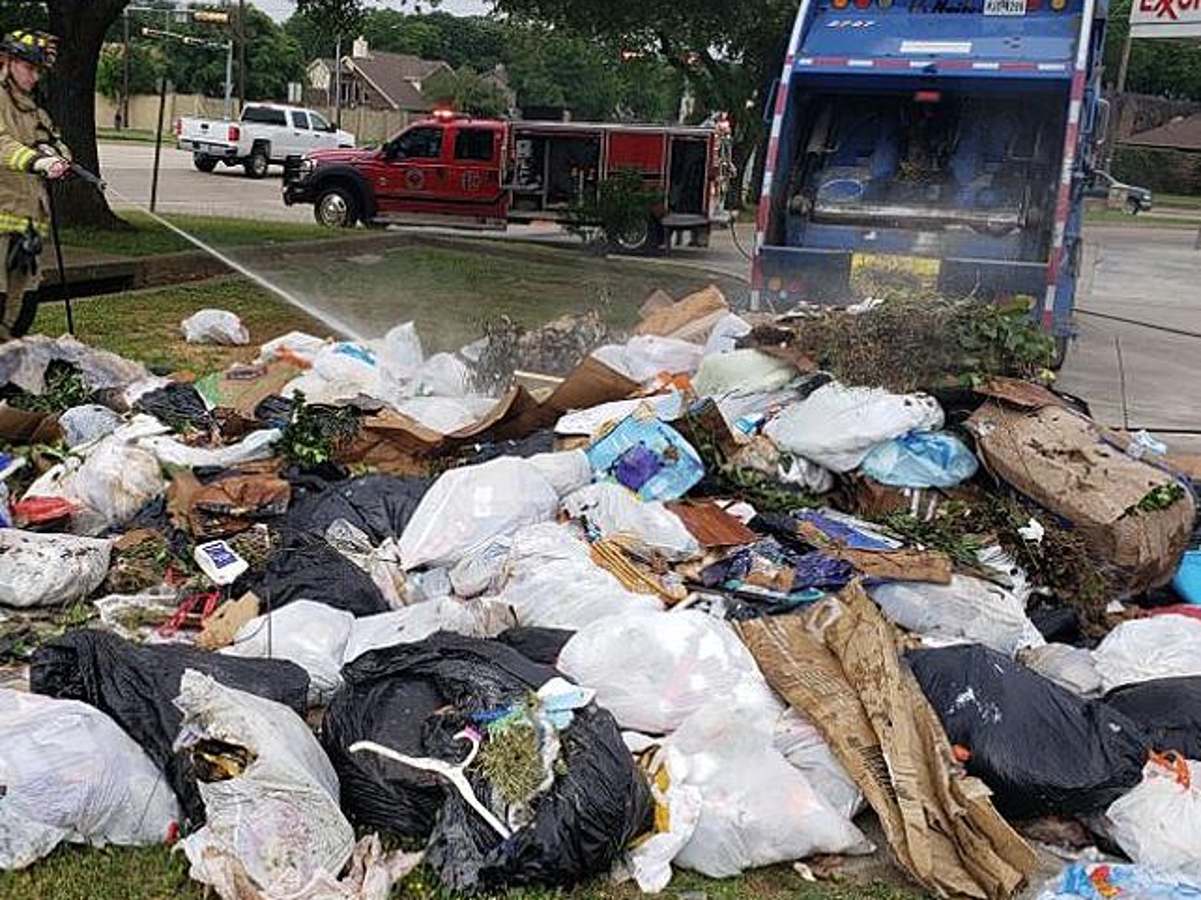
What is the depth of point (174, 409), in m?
5.656
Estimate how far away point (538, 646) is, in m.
3.604
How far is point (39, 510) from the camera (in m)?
4.672
